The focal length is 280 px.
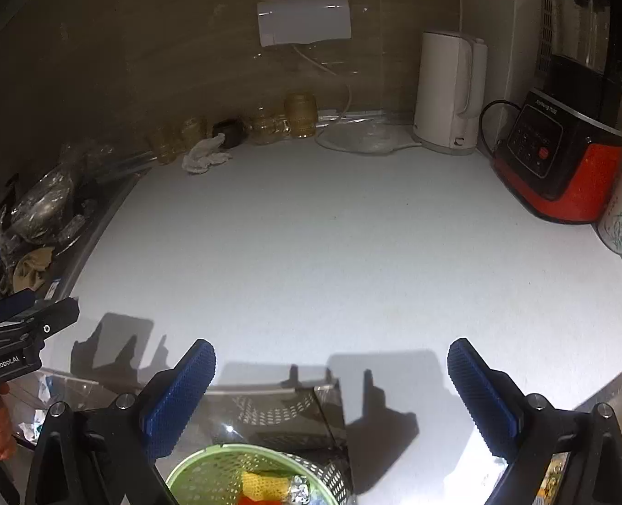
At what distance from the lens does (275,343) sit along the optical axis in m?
0.259

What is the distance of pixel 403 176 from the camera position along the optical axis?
1.466 ft

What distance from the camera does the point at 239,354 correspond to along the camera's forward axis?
0.253m

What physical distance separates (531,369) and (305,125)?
595mm

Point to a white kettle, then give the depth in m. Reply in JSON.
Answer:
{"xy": [450, 93], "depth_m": 0.419}

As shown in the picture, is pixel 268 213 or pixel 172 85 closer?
pixel 268 213

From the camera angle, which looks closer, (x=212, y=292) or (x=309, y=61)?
(x=212, y=292)

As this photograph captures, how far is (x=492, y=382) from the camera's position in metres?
0.068

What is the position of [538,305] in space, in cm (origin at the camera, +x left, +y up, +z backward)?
(-26.0, -5.9, -24.2)

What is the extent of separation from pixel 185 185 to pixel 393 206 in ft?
1.277

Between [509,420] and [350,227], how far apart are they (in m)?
0.323

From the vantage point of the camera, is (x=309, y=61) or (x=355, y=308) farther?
(x=309, y=61)

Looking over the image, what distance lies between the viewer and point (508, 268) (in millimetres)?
287

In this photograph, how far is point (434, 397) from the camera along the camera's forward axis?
0.659 ft

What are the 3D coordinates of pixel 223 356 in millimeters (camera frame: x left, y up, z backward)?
(86, -100, -253)

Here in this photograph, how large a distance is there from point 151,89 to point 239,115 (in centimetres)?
24.6

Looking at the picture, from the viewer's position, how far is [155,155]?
0.594 meters

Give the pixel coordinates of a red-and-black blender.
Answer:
[565,143]

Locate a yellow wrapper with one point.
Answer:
(265,483)

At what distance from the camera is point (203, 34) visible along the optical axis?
45.5 centimetres
